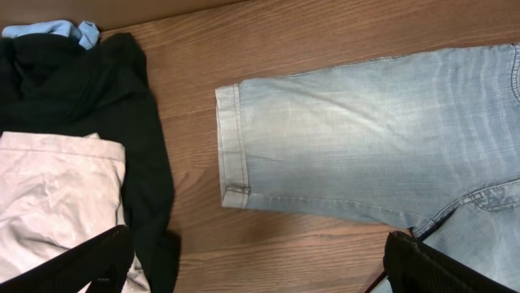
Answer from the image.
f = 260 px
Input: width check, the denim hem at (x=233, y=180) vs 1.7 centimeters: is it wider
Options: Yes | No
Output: Yes
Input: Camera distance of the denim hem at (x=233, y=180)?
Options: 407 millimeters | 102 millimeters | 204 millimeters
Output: 407 millimeters
